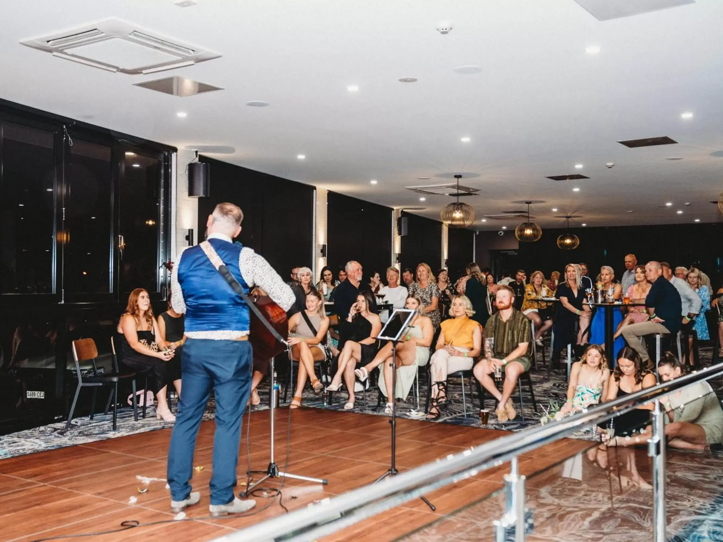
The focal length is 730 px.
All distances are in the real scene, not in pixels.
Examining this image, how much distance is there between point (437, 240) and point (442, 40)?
510 inches

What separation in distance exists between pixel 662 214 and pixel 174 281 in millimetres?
14572

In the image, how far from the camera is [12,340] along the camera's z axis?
249 inches

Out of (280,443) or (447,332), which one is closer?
(280,443)

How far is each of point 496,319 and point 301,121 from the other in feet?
8.97

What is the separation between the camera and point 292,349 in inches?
289

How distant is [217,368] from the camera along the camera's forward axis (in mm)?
3687

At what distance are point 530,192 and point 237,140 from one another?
6251 mm

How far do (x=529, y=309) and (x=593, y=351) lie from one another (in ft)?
17.5

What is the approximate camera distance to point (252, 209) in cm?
1020

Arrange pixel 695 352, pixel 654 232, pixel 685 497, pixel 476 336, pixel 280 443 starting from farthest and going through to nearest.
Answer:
pixel 654 232, pixel 695 352, pixel 476 336, pixel 280 443, pixel 685 497

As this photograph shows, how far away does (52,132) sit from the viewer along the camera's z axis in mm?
6844

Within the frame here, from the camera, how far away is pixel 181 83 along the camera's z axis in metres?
5.86

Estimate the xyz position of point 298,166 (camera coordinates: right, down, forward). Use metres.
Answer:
(-0.87, -1.44, 9.97)

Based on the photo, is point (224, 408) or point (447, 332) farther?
point (447, 332)

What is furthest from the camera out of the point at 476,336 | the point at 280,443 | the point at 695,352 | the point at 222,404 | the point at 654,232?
the point at 654,232

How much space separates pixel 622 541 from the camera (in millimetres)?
2305

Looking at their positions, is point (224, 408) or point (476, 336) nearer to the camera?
point (224, 408)

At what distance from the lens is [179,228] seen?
858 centimetres

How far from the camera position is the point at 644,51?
503 cm

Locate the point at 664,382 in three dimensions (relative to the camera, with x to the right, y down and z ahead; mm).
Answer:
(1063, 393, 2557)

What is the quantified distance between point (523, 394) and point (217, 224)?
16.9ft

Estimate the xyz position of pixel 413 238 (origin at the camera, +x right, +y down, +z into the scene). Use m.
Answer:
(1.16, -0.73, 16.18)
